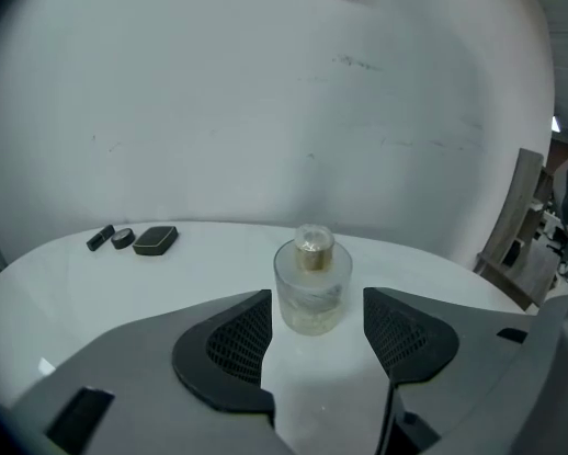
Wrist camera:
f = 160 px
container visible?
yes
